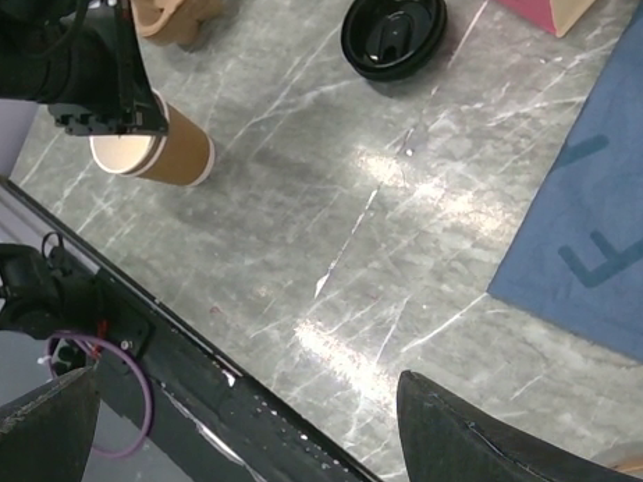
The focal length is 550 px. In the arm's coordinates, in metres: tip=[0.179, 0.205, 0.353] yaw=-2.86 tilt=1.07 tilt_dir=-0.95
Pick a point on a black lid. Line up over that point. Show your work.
Black lid: at (394, 25)
Where the gripper would land: (482, 374)
Offset right in the picture ≈ -0.058 m
Offset up in the picture ≈ 0.303 m
Picture right, in the arm's axes = (cos(yaw), sin(yaw)) = (cos(-2.86), sin(-2.86)) = (-0.961, -0.278)
Picture up, in the arm's axes = (-sin(yaw), cos(yaw)) = (0.278, -0.961)
Move = offset right * picture right + offset up * picture up = -0.058 * (-0.961, -0.278) + 0.303 * (0.278, -0.961) = (0.140, -0.275) m
Goal = tip + move = (0.179, 0.205) + (0.140, -0.275) = (0.319, -0.070) m
Distance to move = sqrt(0.140^2 + (-0.275)^2) = 0.309 m
Lined up already (within 0.02 m)? 0.309 >= 0.02, so no
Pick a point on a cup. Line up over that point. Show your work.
Cup: at (180, 158)
Where the gripper would land: (482, 374)
Offset right in the picture ≈ -0.257 m
Offset up in the picture ≈ 0.206 m
Picture right, in the arm's axes = (cos(yaw), sin(yaw)) = (cos(-2.86), sin(-2.86)) = (-0.961, -0.278)
Picture up, in the arm's axes = (-sin(yaw), cos(yaw)) = (0.278, -0.961)
Move = offset right * picture right + offset up * picture up = -0.257 * (-0.961, -0.278) + 0.206 * (0.278, -0.961) = (0.304, -0.127) m
Goal = tip + move = (0.179, 0.205) + (0.304, -0.127) = (0.483, 0.078) m
Distance to move = sqrt(0.304^2 + (-0.127)^2) = 0.329 m
Lined up already (within 0.02 m)? 0.329 >= 0.02, so no
